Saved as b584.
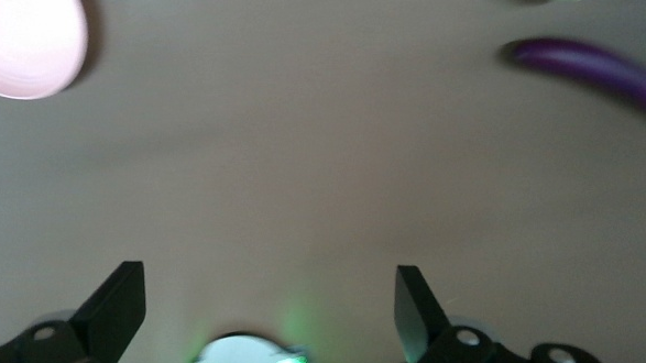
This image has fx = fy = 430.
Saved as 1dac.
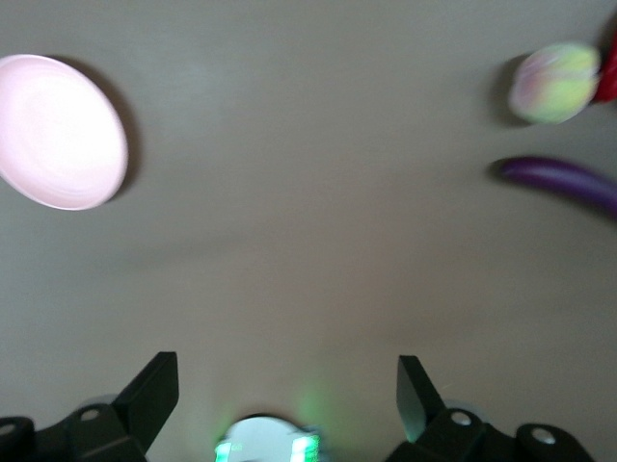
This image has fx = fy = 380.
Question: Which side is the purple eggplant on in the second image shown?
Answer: right

